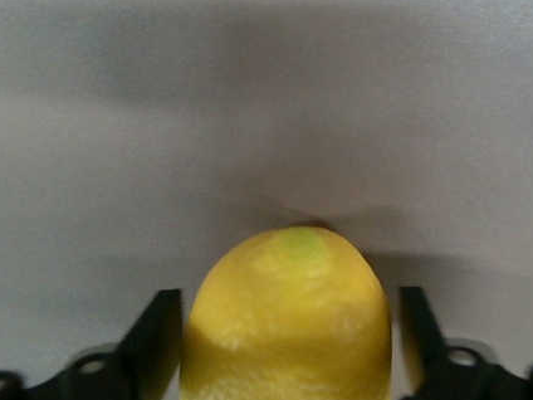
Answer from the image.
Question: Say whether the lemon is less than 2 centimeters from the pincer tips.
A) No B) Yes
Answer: A

